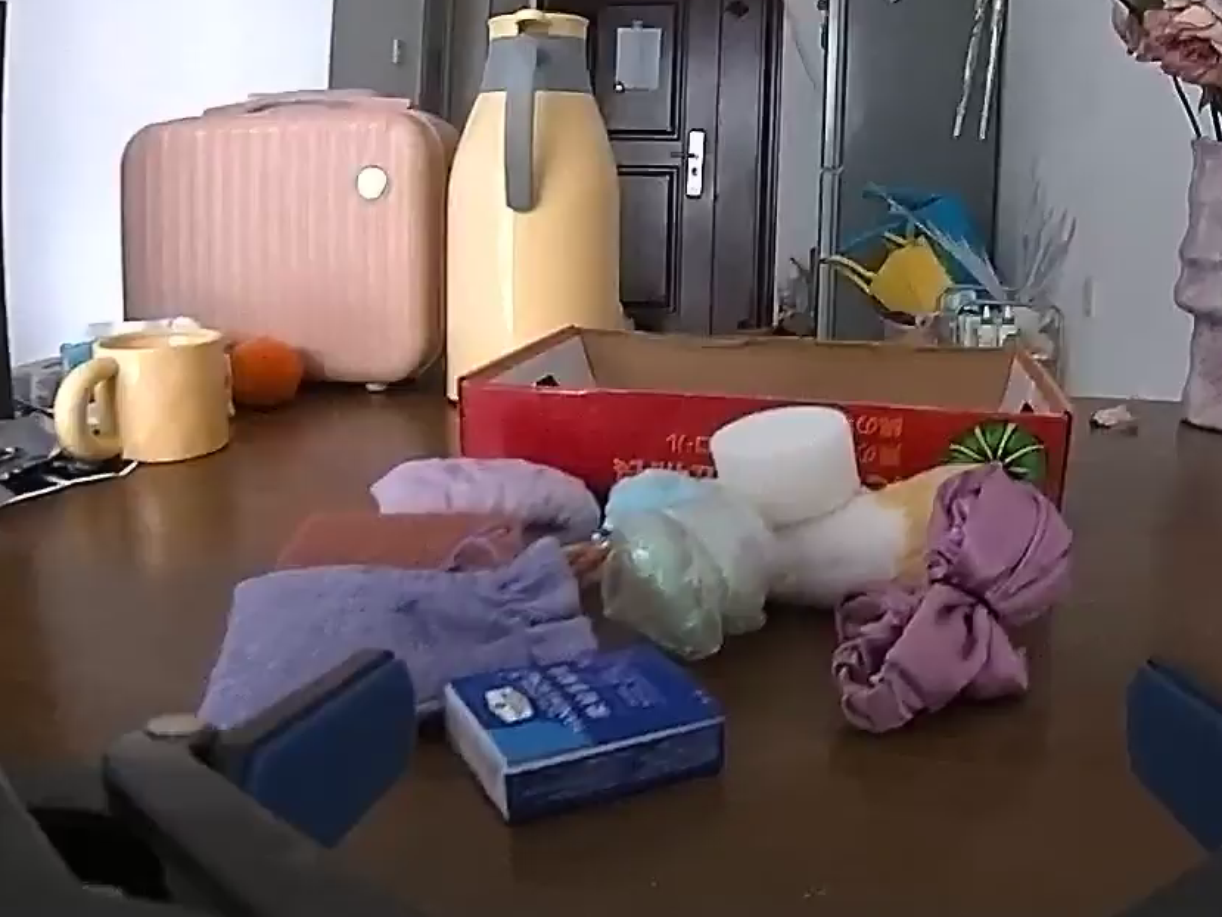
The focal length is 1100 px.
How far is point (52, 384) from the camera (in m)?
0.753
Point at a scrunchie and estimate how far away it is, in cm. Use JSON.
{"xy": [916, 644], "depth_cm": 36.6}
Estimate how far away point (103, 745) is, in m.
0.310
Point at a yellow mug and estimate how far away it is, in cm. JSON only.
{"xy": [154, 392], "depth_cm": 63.8}
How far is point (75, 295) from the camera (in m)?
3.004
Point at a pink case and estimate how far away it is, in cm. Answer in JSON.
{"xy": [294, 213], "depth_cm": 85.1}
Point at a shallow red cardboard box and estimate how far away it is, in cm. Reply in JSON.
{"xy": [605, 406], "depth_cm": 57.4}
